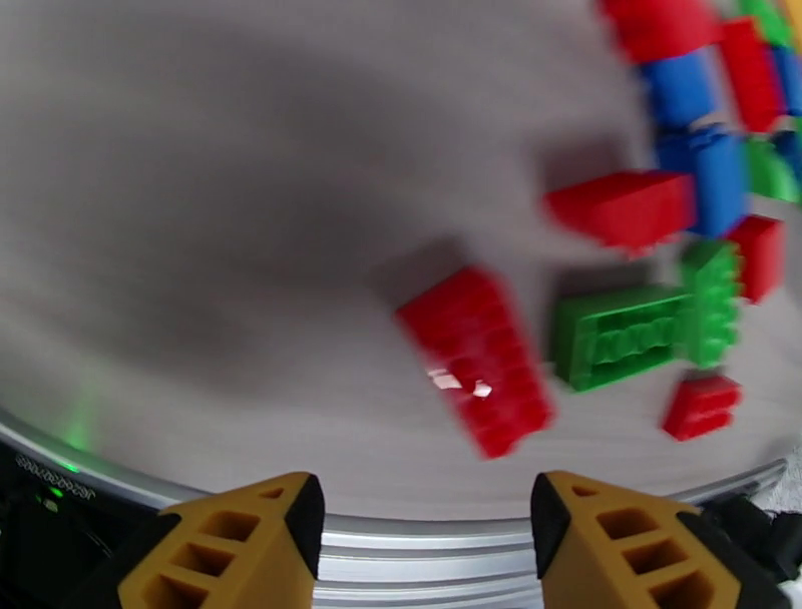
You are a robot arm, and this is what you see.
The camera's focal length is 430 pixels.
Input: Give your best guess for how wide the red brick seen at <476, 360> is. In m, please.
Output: ~0.030 metres
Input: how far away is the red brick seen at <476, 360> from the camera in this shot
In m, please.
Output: ~0.127 metres
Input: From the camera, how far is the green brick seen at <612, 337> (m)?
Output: ~0.145 metres
